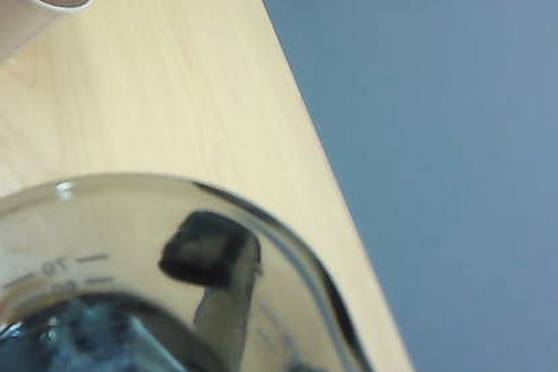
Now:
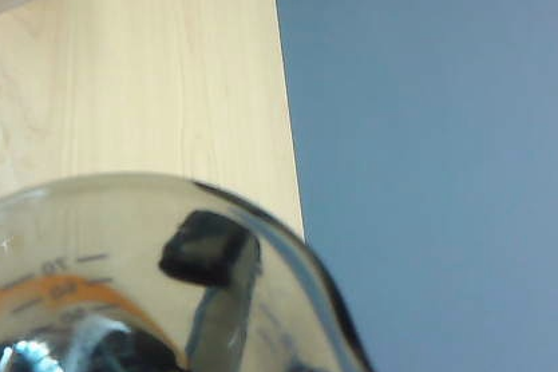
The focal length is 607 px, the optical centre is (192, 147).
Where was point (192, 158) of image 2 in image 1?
[216, 170]
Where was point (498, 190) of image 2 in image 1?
[534, 126]
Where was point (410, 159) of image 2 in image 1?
[436, 120]
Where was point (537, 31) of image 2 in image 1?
out of view
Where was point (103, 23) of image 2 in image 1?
[96, 60]
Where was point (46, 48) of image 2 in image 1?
[45, 95]
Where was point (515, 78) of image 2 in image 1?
[519, 10]
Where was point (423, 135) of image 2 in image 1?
[443, 92]
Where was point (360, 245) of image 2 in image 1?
[411, 218]
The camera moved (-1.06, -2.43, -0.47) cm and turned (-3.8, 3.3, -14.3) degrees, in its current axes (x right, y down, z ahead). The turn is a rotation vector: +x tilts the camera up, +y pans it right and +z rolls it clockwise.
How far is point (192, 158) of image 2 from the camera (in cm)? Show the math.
Same point in image 1: (216, 170)
Lens distortion: small
Corrected for the turn = (216, 170) rotated by (3.8, -3.3, 14.3) degrees = (180, 131)
Shift in y = 131 − 158 = -27 px
Pixels from centre = 131 − 147 = -16 px
Depth = (focal length × move down − pixels from centre × move ahead) ÷ shift = (607 × (-2.43) − (-16) × (-0.47)) ÷ (-27) = (-1475.01 − 7.52) ÷ (-27) = -1482.53 ÷ (-27) = 54.9 cm
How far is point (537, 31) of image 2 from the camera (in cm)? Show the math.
Same point in image 1: out of view, so can't triangulate
Estimated depth ≈ 58.1 cm
